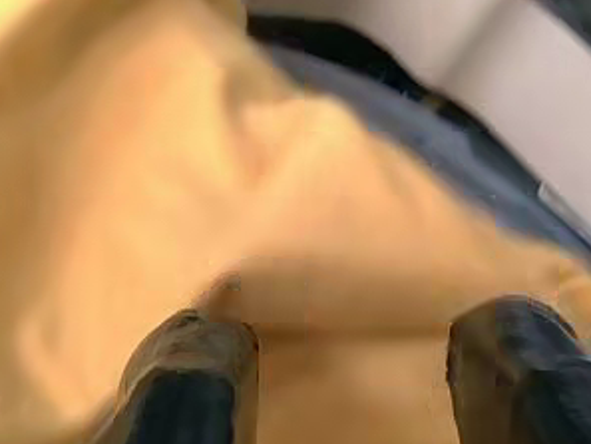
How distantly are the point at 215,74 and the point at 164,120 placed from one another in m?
0.013

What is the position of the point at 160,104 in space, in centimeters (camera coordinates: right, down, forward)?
(-2.2, -1.9, 13.4)

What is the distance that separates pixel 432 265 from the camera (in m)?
0.109

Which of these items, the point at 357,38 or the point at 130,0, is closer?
the point at 130,0

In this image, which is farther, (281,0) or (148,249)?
(281,0)

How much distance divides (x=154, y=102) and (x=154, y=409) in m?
0.076

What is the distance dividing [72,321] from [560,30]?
0.372 m

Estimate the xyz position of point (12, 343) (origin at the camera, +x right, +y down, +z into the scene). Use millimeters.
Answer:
(-37, 16, 106)

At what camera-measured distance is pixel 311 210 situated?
4.32 inches

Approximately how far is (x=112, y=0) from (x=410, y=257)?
7.6cm

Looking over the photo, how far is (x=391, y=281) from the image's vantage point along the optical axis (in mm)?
107

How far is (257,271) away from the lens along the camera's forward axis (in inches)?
4.15

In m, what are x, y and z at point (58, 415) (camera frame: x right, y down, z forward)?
(-0.030, 0.025, 0.101)

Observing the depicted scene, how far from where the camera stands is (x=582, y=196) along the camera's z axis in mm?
435

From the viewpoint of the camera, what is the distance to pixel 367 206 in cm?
11.1

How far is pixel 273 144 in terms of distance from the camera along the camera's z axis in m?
0.122

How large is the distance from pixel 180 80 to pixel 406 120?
34.6cm

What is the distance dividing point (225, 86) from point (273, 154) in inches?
0.83

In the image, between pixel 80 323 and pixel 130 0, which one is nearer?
pixel 80 323

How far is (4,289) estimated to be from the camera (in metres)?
0.111

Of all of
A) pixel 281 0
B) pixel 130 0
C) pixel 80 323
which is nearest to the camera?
pixel 80 323

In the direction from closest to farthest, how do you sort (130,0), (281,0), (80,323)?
(80,323), (130,0), (281,0)

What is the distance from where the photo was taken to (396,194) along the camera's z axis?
113 millimetres
